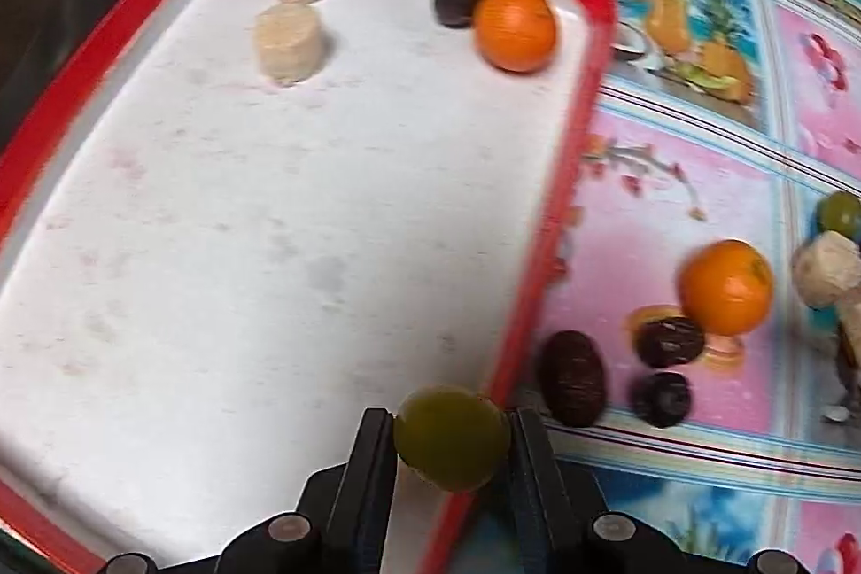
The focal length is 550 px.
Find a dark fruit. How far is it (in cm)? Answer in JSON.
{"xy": [567, 368], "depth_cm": 17.0}
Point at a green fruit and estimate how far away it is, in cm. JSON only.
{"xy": [449, 431], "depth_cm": 11.2}
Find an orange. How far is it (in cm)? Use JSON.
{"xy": [513, 19], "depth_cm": 20.0}
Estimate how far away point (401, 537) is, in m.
0.160
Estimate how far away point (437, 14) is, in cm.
22.4
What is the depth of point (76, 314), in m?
0.170
